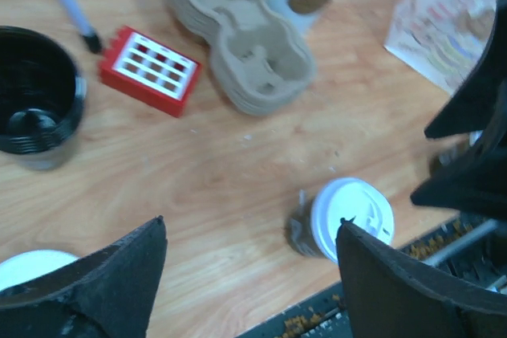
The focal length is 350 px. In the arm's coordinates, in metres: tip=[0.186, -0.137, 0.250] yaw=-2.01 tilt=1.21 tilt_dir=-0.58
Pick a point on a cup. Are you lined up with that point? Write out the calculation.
Cup: pixel (13, 85)
Where the gripper would land if lowered vertically: (169, 263)
Gap right in the image ≈ -0.152 m
Gap up in the image ≈ 0.136 m
Image right, in the arm's axes = (cos(yaw), sin(yaw)) = (cos(-2.01), sin(-2.01)) = (-0.425, -0.905)
Image up, in the arm's axes = (-sin(yaw), cos(yaw)) = (0.905, -0.425)
Move = gap right × image right + gap up × image up = -0.152 × (-0.425, -0.905) + 0.136 × (0.905, -0.425) = (0.188, 0.080) m
New position = tip + move = (0.186, -0.137) + (0.188, 0.080) = (0.374, -0.057) m
Length of the move = √(0.188² + 0.080²) = 0.204 m
Lined up (within 0.02 m)? 0.204 ≥ 0.02, so no
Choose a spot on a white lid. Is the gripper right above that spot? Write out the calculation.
White lid: pixel (348, 199)
Where the gripper would land if lowered vertically: (169, 263)
Gap right in the image ≈ 0.156 m
Gap up in the image ≈ 0.061 m
Image right, in the arm's axes = (cos(yaw), sin(yaw)) = (cos(-2.01), sin(-2.01)) = (-0.425, -0.905)
Image up, in the arm's axes = (-sin(yaw), cos(yaw)) = (0.905, -0.425)
Move = gap right × image right + gap up × image up = 0.156 × (-0.425, -0.905) + 0.061 × (0.905, -0.425) = (-0.011, -0.167) m
New position = tip + move = (0.186, -0.137) + (-0.011, -0.167) = (0.175, -0.304) m
Length of the move = √((-0.011)² + (-0.167)²) = 0.167 m
Lined up (within 0.02 m)? 0.167 ≥ 0.02, so no
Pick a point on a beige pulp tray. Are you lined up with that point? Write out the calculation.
Beige pulp tray: pixel (263, 65)
Where the gripper would land if lowered vertically: (169, 263)
Gap right in the image ≈ 0.090 m
Gap up in the image ≈ 0.241 m
Image right, in the arm's axes = (cos(yaw), sin(yaw)) = (cos(-2.01), sin(-2.01)) = (-0.425, -0.905)
Image up, in the arm's axes = (-sin(yaw), cos(yaw)) = (0.905, -0.425)
Move = gap right × image right + gap up × image up = 0.090 × (-0.425, -0.905) + 0.241 × (0.905, -0.425) = (0.180, -0.184) m
New position = tip + move = (0.186, -0.137) + (0.180, -0.184) = (0.366, -0.321) m
Length of the move = √(0.180² + (-0.184)²) = 0.257 m
Lined up (within 0.02 m)? 0.257 ≥ 0.02, so no
